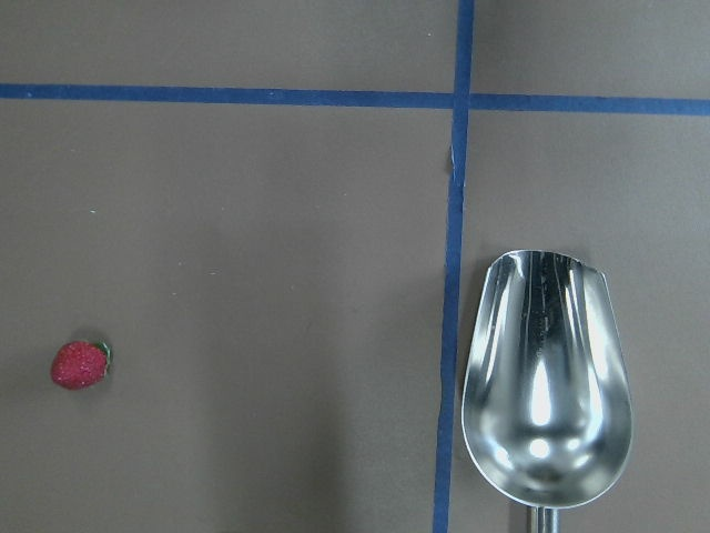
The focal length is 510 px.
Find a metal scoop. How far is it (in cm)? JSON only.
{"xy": [546, 384], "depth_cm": 31.3}
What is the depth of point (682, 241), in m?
0.329
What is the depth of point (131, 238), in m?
0.345
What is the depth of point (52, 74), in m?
0.343
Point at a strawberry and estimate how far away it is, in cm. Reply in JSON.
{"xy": [80, 363], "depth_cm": 32.7}
